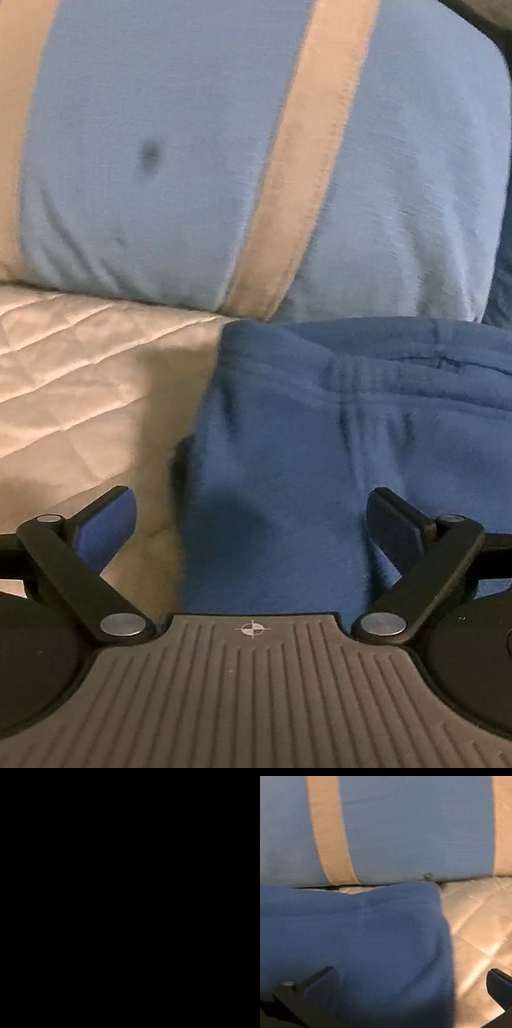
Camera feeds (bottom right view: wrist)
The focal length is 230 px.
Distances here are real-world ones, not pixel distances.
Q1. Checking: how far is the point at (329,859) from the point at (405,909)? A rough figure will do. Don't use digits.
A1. one hundred forty-five millimetres

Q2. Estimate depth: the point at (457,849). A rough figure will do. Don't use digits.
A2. two hundred fifty-eight millimetres

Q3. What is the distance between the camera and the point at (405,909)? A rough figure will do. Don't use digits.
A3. two hundred eight millimetres

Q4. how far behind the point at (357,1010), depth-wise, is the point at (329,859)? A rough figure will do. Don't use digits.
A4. one hundred forty-eight millimetres

